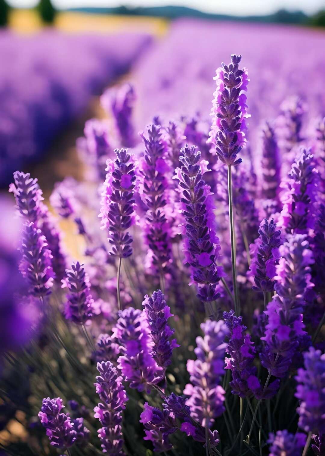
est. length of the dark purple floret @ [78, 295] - 2.8 cm
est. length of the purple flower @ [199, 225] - 6.5 cm
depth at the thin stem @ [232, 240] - 25.0 cm
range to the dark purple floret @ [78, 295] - 26.3 cm
